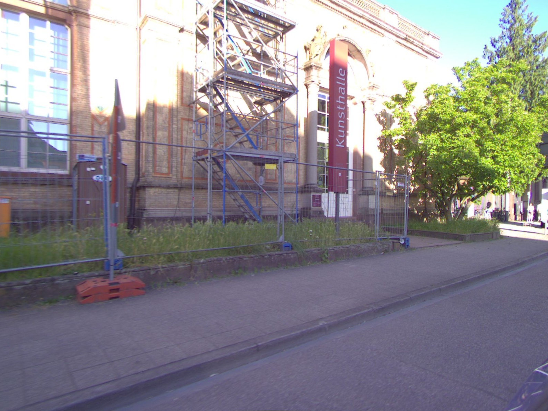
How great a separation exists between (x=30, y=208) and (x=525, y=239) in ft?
56.2

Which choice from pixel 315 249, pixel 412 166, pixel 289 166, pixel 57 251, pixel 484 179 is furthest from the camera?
pixel 412 166

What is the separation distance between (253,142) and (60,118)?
588cm

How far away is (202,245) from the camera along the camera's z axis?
6.55 metres

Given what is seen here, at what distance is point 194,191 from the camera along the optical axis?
10755mm

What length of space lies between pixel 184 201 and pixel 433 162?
12.0 metres

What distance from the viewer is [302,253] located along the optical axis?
24.4ft

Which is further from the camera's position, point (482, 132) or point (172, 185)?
point (482, 132)

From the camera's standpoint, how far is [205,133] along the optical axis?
430 inches

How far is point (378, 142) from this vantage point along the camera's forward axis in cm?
1638

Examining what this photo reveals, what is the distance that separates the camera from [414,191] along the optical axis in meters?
18.3

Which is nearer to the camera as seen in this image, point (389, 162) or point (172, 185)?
point (172, 185)

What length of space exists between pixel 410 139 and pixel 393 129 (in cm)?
128

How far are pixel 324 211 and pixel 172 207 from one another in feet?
22.6

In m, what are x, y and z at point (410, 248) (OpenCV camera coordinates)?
(4.08, 1.23, 10.21)

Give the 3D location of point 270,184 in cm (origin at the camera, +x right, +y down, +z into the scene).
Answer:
(-13, -74, 1242)

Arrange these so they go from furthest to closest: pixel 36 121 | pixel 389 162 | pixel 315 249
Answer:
pixel 389 162 → pixel 36 121 → pixel 315 249

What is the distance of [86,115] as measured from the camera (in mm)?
9709

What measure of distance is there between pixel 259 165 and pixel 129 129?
14.4 ft

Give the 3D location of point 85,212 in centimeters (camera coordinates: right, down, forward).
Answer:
(-460, 16, 829)

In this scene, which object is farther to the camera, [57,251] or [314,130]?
[314,130]

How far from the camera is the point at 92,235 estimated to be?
19.1 feet

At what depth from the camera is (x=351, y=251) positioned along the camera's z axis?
8.57 meters
